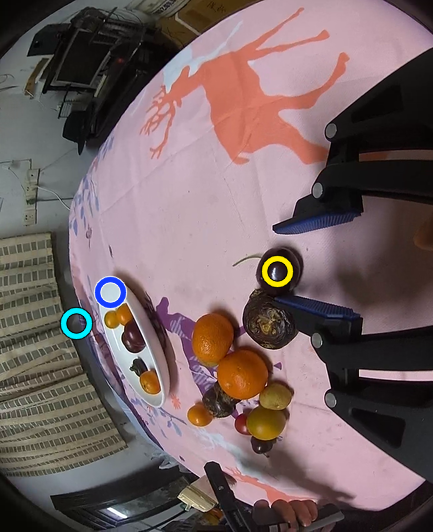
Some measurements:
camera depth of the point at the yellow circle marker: 0.116 m.
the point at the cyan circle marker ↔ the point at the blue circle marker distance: 0.862 m.
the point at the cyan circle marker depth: 0.890 m.
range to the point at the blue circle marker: 0.353 m.
